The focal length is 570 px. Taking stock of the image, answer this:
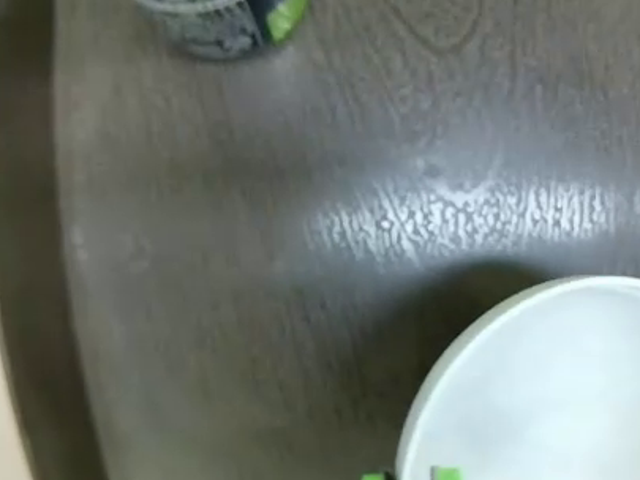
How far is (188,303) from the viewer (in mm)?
184

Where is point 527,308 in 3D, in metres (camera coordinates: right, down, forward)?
(0.053, 0.017, 0.139)

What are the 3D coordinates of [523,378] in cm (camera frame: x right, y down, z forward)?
(5.6, 3.8, 14.8)

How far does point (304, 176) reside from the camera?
0.18m

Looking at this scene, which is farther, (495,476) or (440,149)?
(440,149)

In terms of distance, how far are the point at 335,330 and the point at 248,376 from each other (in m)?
0.03

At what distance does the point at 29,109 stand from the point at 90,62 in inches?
1.02

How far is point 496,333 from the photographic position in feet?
0.46

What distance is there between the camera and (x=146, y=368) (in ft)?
0.61

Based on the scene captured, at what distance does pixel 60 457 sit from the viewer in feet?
0.57

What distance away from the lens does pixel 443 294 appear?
187mm

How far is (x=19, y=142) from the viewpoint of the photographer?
0.557ft

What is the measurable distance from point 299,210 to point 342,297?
3.1 centimetres

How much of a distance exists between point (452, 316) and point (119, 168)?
122mm

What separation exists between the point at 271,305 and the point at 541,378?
88 millimetres

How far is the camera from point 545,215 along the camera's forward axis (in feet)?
0.61

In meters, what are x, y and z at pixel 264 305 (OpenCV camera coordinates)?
(-0.018, 0.021, 0.185)

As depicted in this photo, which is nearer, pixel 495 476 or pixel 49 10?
pixel 495 476

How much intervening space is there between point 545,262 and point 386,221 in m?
0.06

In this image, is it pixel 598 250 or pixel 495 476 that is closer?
pixel 495 476

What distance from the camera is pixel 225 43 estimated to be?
6.21 inches
